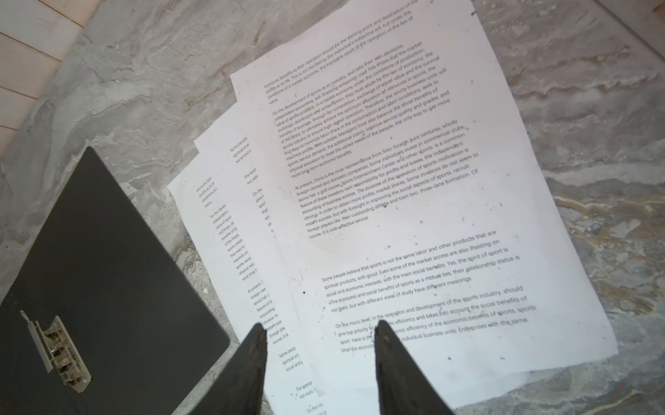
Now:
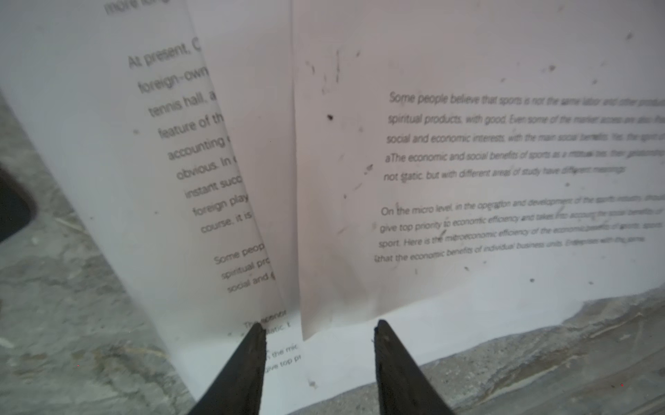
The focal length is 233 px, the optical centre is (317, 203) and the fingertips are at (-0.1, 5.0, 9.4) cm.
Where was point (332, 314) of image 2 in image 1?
[333, 383]
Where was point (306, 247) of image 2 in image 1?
[310, 346]
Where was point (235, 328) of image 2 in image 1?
[293, 391]
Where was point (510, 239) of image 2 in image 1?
[416, 331]
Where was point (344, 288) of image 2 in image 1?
[333, 367]
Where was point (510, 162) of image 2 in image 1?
[391, 290]
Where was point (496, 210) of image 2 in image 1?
[397, 316]
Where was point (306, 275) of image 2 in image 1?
[314, 359]
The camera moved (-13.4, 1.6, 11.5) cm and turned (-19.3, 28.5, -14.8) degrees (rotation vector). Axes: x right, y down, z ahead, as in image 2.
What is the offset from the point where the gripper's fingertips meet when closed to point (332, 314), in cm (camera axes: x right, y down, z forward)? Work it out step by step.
Same point in image 1: (333, 383)
Lens distortion: small
With the camera's turn undone = (333, 383) rotated by (19.3, -28.5, 14.8) degrees = (182, 278)
Disparity in x = 182 - 332 = -150 px
Pixels from centre = 182 - 317 = -135 px
Depth = (focal length * move right - pixels from centre * move ahead) / disparity = (233 * (-13.4) - (-135) * 11.5) / (-150) = (-3122.2 - (-1552.5)) / (-150) = -1569.7 / (-150) = 10.5 cm
Right of the camera ~ 0.7 cm
Down from the camera ~ 4.7 cm
Offset = (right, down, depth) - fingertips = (0.7, 4.7, 10.5) - (-0.1, 5.0, 9.4) = (0.8, -0.3, 1.1) cm
Between the fingers? maybe
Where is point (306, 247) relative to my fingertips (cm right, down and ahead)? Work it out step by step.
Same point in image 1: (310, 346)
Lens distortion: small
With the camera's turn undone = (310, 346) rotated by (19.3, -28.5, 14.8) degrees = (162, 247)
Disparity in x = 162 - 306 = -144 px
Pixels from centre = 162 - 317 = -155 px
Depth = (focal length * move right - pixels from centre * move ahead) / disparity = (233 * (-13.4) - (-155) * 11.5) / (-144) = (-3122.2 - (-1782.5)) / (-144) = -1339.7 / (-144) = 9.3 cm
Right of the camera ~ -0.4 cm
Down from the camera ~ 1.6 cm
Offset = (right, down, depth) - fingertips = (-0.4, 1.6, 9.3) - (-0.1, 5.0, 9.4) = (-0.3, -3.4, -0.1) cm
Between the fingers? no
